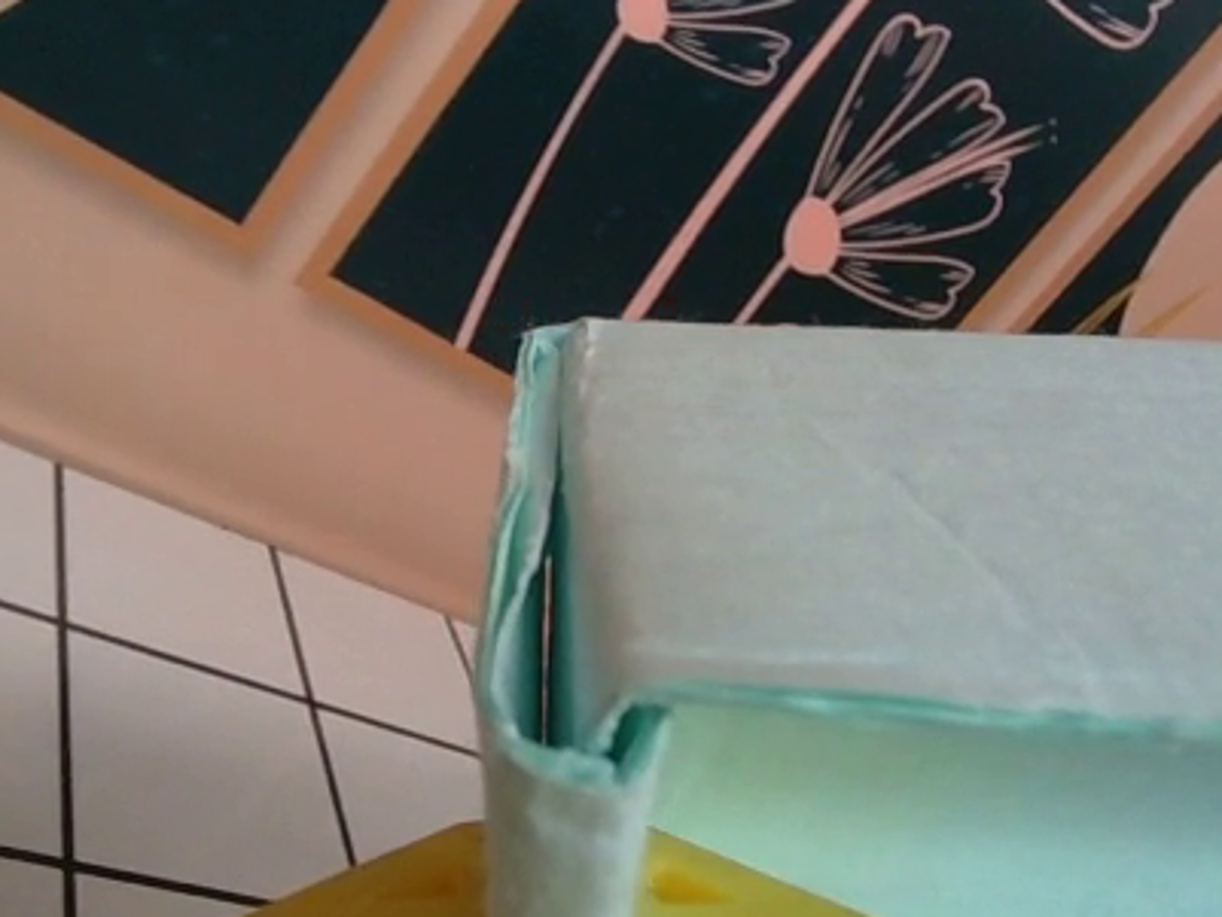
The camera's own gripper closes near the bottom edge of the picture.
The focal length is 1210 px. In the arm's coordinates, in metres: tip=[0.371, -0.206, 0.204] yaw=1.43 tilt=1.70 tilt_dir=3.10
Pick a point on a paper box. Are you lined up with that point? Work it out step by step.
Paper box: pixel (1077, 656)
Going straight down, the gripper lands at: (536, 890)
Gap right in the picture ≈ -0.006 m (measured parallel to the ground, though from here the point appears right of the landing spot)
Gap up in the picture ≈ -0.036 m (measured parallel to the ground, though from here the point appears above the landing spot)
Picture right, in the arm's axes = (cos(yaw), sin(yaw)) = (cos(1.43), sin(1.43)) = (0.140, 0.990)
Picture up, in the arm's axes = (-sin(yaw), cos(yaw)) = (-0.990, 0.140)
Move = gap right · picture right + gap up · picture up = -0.006 · (0.140, 0.990) + (-0.036) · (-0.990, 0.140) = (0.035, -0.011) m
Target = tip + move = (0.371, -0.206) + (0.035, -0.011) = (0.406, -0.217) m
Distance to move = √(0.035² + (-0.011)²) = 0.037 m
Lined up (within 0.02 m)? 0.037 ≥ 0.02, so no
